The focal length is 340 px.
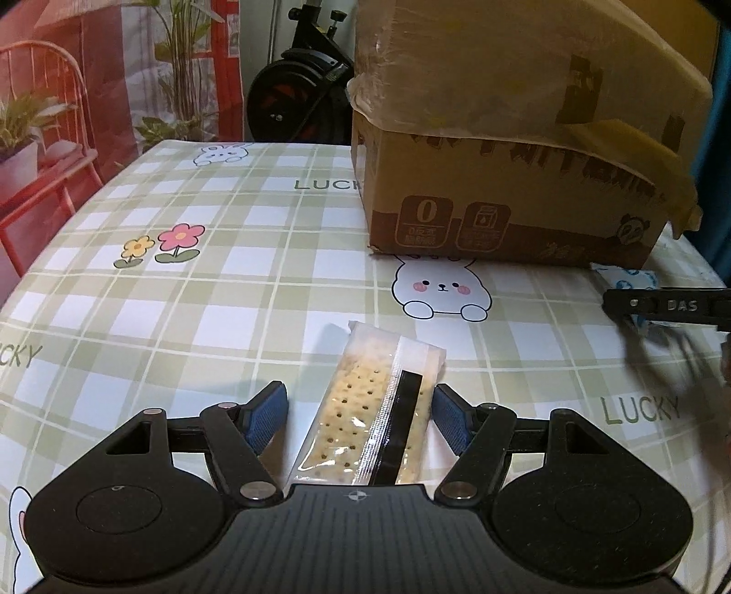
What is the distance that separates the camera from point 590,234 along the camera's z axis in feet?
0.790

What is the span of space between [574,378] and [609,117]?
17.9cm

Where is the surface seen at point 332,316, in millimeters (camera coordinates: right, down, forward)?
(-22, 6, 210)

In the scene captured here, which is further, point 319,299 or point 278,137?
point 278,137

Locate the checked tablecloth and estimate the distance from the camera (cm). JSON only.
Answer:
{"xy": [255, 274], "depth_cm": 23.3}

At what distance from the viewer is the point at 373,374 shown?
0.154 metres

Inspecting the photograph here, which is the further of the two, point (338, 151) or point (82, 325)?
point (338, 151)

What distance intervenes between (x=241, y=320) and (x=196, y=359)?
0.125 ft

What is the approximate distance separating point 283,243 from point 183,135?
87.1 cm

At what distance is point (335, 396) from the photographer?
14.4cm

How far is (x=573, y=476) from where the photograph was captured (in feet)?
0.187

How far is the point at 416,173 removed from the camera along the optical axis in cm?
20.4

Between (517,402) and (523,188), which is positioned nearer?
(517,402)

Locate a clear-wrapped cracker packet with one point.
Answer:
[365,406]

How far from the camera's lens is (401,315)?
0.215m

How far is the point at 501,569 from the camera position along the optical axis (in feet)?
0.126

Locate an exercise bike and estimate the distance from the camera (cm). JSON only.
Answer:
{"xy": [301, 97], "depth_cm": 110.0}

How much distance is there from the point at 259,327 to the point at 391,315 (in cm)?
8.2

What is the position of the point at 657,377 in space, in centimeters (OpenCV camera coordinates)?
(21.9, 5.3, 18.7)

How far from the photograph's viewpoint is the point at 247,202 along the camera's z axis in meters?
0.304
